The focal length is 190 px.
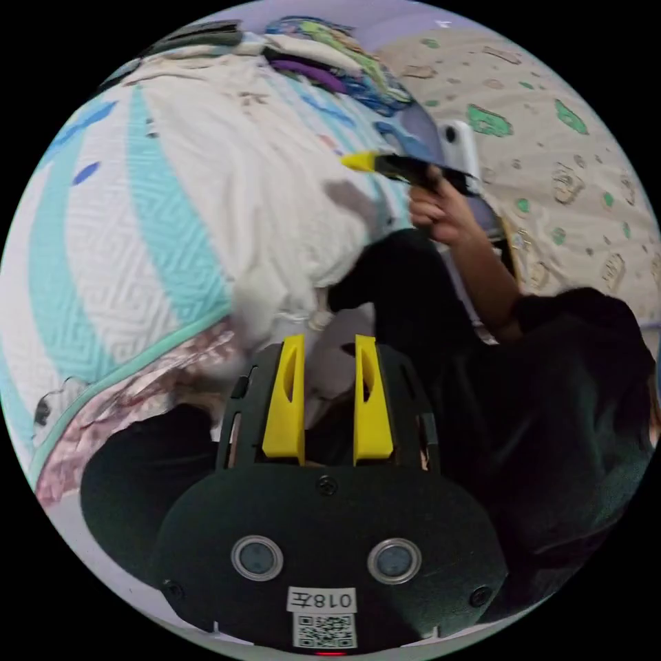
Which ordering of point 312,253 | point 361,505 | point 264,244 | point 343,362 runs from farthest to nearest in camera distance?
point 343,362, point 312,253, point 264,244, point 361,505

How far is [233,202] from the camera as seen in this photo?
171 mm

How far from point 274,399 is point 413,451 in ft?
0.197

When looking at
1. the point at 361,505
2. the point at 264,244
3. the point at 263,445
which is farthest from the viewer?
the point at 264,244

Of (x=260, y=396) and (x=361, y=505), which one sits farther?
(x=260, y=396)

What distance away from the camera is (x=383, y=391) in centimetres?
8.4

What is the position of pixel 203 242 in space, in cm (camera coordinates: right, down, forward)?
(-13.2, -9.7, 15.9)

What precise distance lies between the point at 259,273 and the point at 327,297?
56.7cm

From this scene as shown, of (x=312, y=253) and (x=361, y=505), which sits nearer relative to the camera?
(x=361, y=505)

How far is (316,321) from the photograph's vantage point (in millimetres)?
837

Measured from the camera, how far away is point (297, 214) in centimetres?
24.2

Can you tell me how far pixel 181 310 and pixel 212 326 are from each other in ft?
0.179

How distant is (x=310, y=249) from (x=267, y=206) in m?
0.098

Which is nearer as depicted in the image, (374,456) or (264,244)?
(374,456)

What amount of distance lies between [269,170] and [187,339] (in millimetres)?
241

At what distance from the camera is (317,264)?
31.4 cm

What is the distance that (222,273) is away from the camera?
0.615 feet

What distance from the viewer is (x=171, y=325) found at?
0.520 feet

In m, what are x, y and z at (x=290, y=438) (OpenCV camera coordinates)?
(-0.015, 0.038, 0.065)

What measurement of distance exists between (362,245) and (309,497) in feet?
1.483

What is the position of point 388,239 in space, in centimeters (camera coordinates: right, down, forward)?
(14.8, -25.4, 46.1)

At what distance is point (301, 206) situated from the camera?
0.796ft

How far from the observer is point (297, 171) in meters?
0.226
